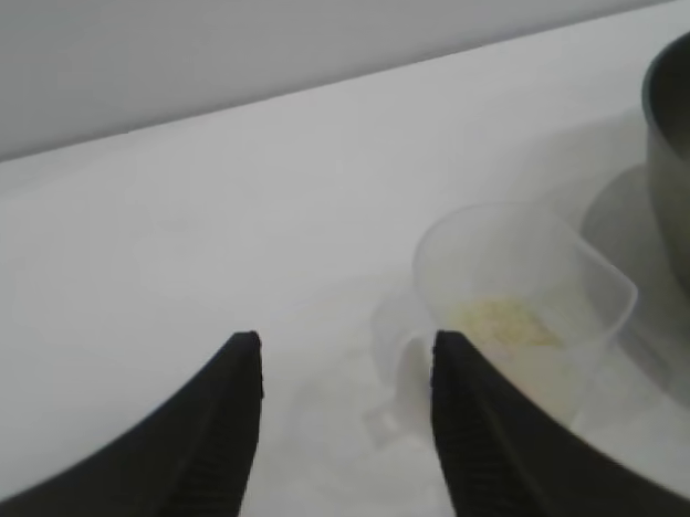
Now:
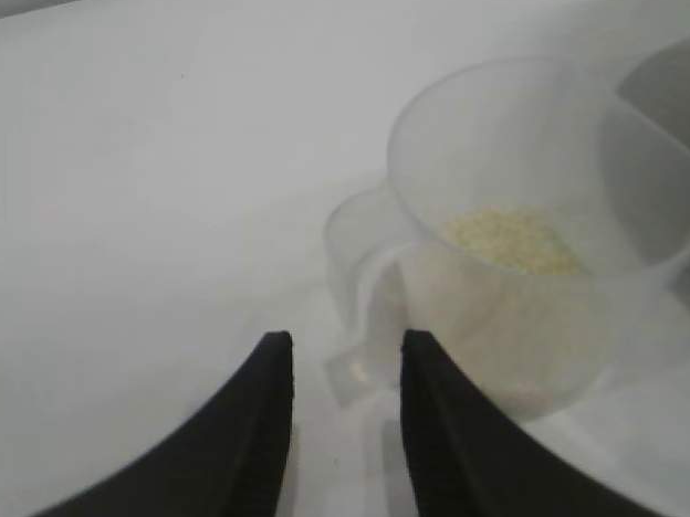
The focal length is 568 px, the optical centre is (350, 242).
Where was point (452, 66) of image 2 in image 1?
[460, 180]
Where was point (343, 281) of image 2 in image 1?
[377, 351]
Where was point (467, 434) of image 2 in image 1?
on the gripper
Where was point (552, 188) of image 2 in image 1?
[538, 280]
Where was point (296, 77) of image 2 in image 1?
[336, 187]
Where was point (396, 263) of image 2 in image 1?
[419, 340]
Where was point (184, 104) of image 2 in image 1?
[247, 208]
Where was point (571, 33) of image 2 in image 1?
[554, 153]
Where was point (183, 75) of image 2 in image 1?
[245, 185]
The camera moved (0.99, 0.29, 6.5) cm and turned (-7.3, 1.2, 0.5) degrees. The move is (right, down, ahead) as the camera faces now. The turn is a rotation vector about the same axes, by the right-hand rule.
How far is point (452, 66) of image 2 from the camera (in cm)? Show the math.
In image 1: (460, 180)
Lens distortion: small
With the camera's turn undone = (460, 180) rotated by (7.3, -1.2, -0.5) degrees = (449, 105)
Parallax in y = 105 - 66 = 39 px
Pixels from centre = 105 - 242 = -137 px
Depth = (focal length * move down - pixels from centre * move ahead) / parallax = (568 * 0.29 - (-137) * 6.5) / 39 = (164.72 - (-890.5)) / 39 = 1055.22 / 39 = 27.1 cm
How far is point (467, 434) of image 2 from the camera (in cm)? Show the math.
In image 1: it moves with the camera, so can't triangulate
Depth ~ 8.1 cm
